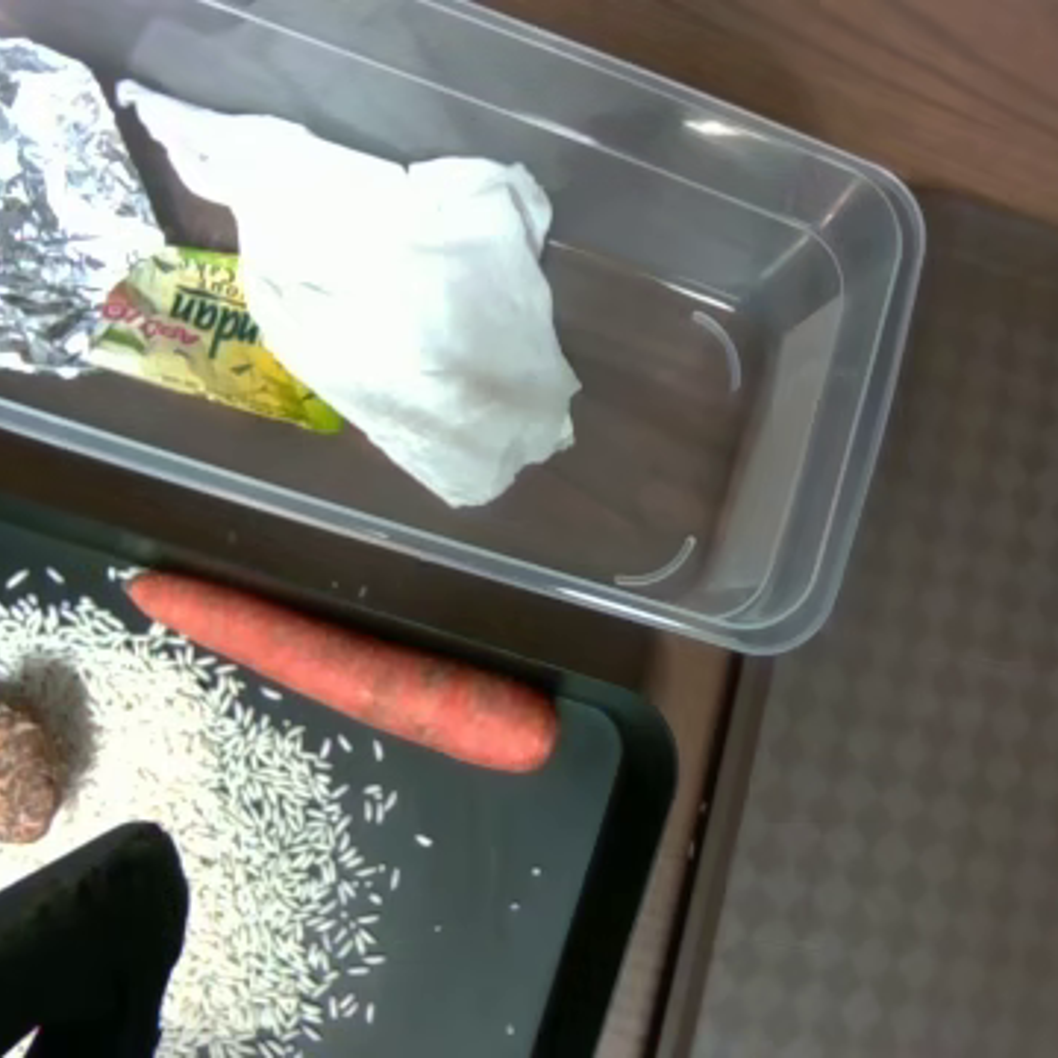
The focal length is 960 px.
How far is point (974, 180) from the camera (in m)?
0.367
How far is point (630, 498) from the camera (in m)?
0.328
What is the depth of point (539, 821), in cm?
30.9
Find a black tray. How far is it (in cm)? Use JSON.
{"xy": [477, 997], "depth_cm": 30.0}
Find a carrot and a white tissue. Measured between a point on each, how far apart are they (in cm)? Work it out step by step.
Carrot: pixel (451, 706), depth ~ 28.4 cm
White tissue: pixel (401, 304), depth ~ 29.0 cm
Difference in the image plane ~ 12.2 cm
Depth difference = 29.0 - 28.4 = 0.6 cm
Straight-line distance = sqrt(difference in the image plane**2 + depth difference**2) = sqrt(12.2**2 + 0.6**2) = 12.2 cm
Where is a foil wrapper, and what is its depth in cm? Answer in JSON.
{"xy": [27, 236], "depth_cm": 28.1}
